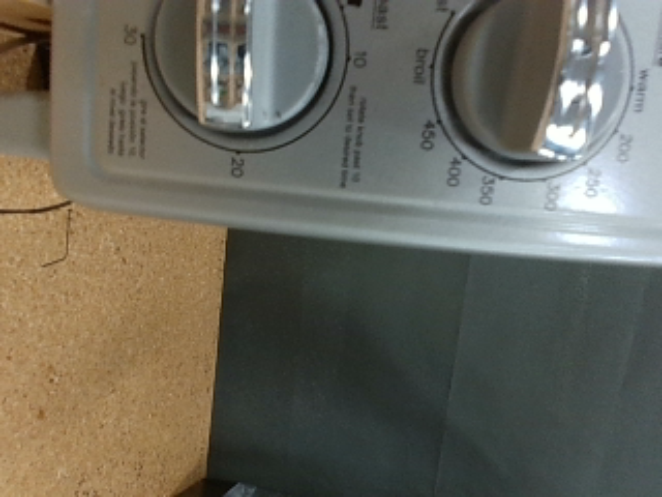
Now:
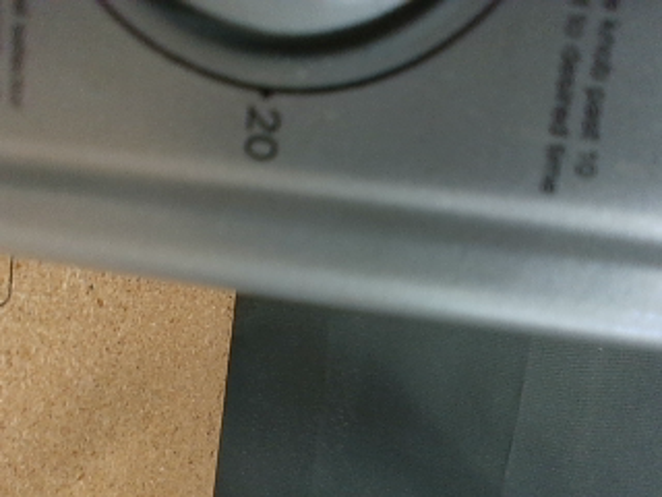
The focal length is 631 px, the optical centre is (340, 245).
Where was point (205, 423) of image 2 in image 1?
[203, 363]
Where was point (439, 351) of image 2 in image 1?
[393, 300]
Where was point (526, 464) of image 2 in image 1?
[464, 390]
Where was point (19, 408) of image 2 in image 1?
[73, 334]
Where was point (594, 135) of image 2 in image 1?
[358, 166]
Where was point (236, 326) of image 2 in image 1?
[226, 284]
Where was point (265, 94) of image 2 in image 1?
[238, 153]
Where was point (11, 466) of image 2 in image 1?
[68, 375]
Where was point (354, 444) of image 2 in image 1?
[326, 378]
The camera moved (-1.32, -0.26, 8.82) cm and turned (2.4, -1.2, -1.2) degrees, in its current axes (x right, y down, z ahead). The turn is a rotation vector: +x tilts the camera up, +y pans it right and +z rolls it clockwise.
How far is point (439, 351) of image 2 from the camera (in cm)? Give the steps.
Match in image 1: (393, 300)
Lens distortion: small
Corrected for the turn = (393, 300) rotated by (-2.4, 1.2, 1.2) degrees = (405, 328)
Parallax in x = 405 − 439 = -34 px
Pixels from centre = 405 − 340 = 65 px
Depth = (focal length × move right − pixels from centre × move ahead) ÷ parallax = (631 × (-1.32) − 65 × 8.82) ÷ (-34) = (-832.92 − 573.3) ÷ (-34) = -1406.22 ÷ (-34) = 41.4 cm
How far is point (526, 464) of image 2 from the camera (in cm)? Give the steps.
Match in image 1: (464, 390)
Lens distortion: small
Corrected for the turn = (464, 390) rotated by (-2.4, 1.2, 1.2) degrees = (476, 422)
Parallax in x = 476 − 526 = -50 px
Pixels from centre = 476 − 340 = 136 px
Depth = (focal length × move right − pixels from centre × move ahead) ÷ parallax = (631 × (-1.32) − 136 × 8.82) ÷ (-50) = (-832.92 − 1199.52) ÷ (-50) = -2032.44 ÷ (-50) = 40.6 cm
